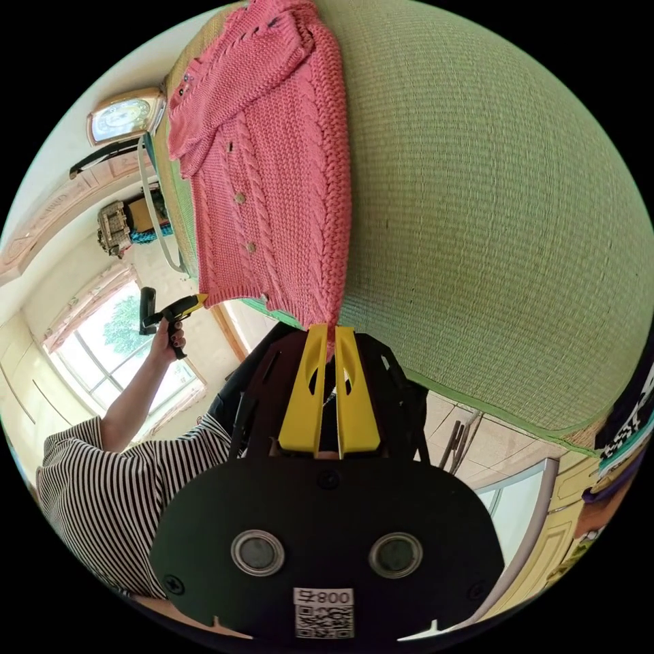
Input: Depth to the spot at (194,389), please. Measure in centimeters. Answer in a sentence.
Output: From the lens, the spot at (194,389) is about 300.4 cm away.
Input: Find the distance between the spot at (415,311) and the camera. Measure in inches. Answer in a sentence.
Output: The spot at (415,311) lies at roughly 7.7 in from the camera.
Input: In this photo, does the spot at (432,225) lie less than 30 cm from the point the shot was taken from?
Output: yes
